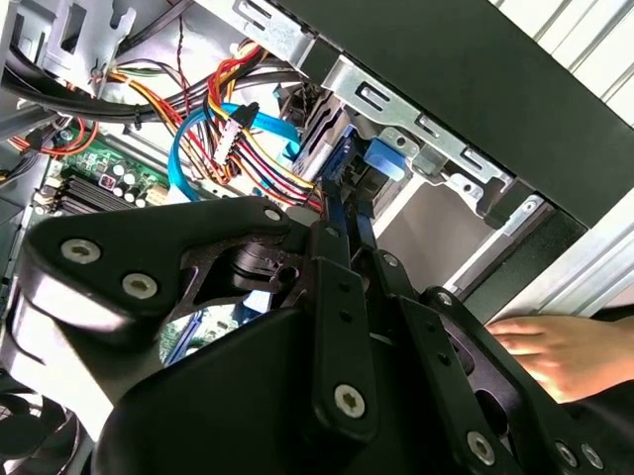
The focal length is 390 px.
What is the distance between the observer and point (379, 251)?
0.129 m

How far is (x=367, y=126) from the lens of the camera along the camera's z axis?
0.526 feet

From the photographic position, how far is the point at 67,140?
29.4 cm

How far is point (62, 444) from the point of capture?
334 millimetres

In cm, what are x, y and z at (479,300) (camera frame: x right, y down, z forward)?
(7.4, 2.9, 17.7)

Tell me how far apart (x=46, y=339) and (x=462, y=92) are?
0.135 meters

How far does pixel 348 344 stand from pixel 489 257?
120 millimetres

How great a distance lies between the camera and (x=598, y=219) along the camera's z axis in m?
0.157

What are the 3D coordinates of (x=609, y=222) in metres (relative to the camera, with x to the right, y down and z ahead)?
(0.274, -0.013, 0.361)

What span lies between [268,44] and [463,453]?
0.125 meters

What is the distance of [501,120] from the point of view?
0.451ft

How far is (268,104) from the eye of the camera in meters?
0.298

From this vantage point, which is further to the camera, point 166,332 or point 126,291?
point 166,332

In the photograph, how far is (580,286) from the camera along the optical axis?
0.398m

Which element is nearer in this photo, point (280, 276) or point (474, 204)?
point (280, 276)

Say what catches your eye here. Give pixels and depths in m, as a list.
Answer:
- thin blue-edged disk (343,158): 0.166 m

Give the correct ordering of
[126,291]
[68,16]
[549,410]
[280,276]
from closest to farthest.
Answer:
[126,291]
[549,410]
[280,276]
[68,16]

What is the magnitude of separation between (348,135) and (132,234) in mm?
110
